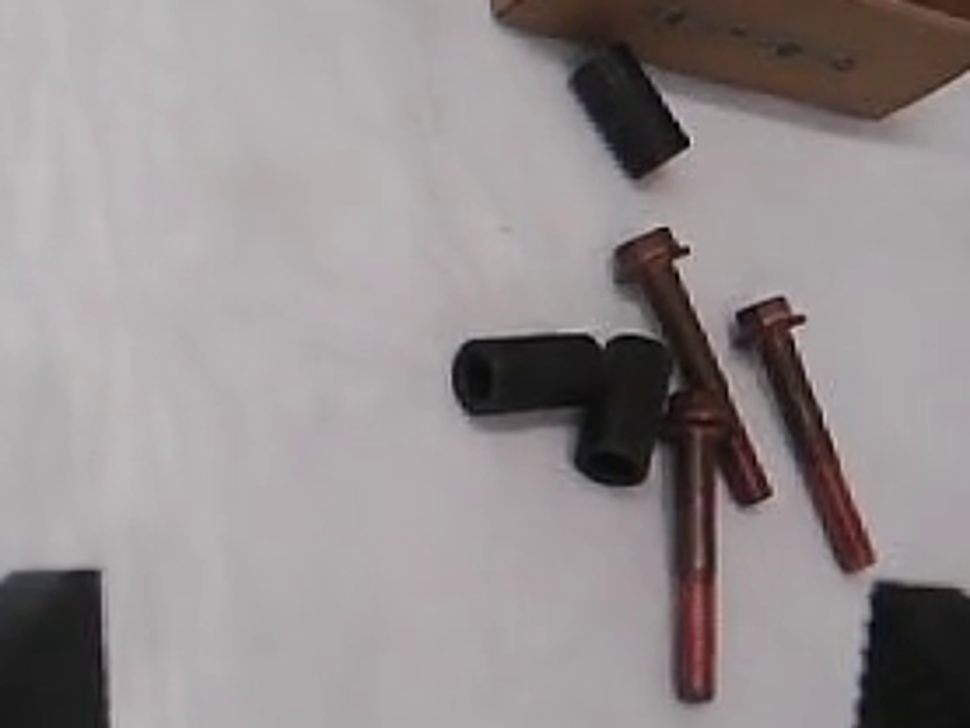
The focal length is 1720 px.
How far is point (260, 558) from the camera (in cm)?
35.0
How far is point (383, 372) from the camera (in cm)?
38.8
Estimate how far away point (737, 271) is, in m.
0.472
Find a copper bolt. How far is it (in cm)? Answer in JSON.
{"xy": [649, 257], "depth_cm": 43.4}
